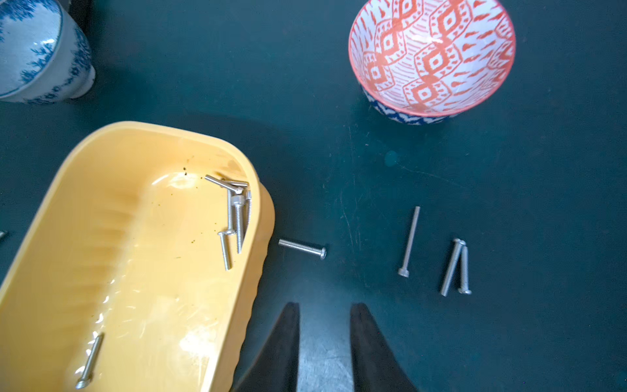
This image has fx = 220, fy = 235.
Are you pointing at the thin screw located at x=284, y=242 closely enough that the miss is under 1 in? nope
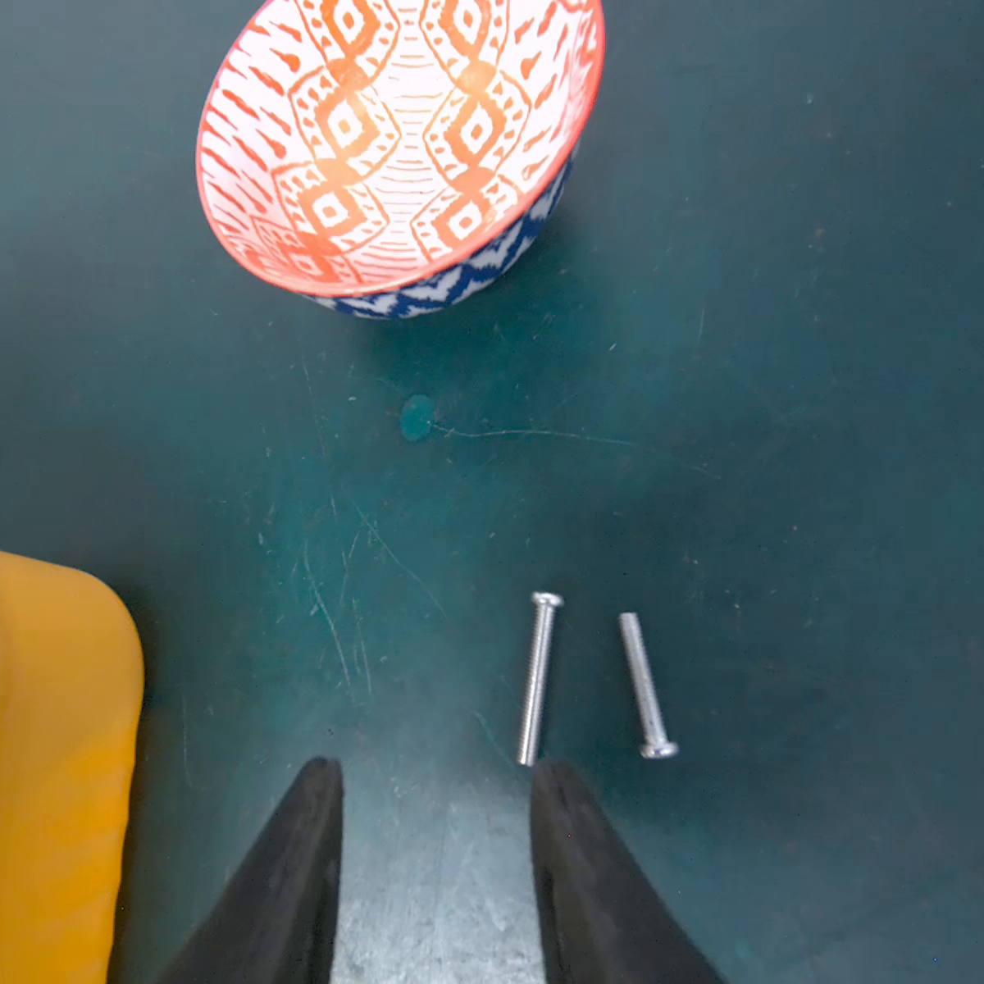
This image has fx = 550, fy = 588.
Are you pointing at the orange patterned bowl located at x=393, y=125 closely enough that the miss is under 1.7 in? nope
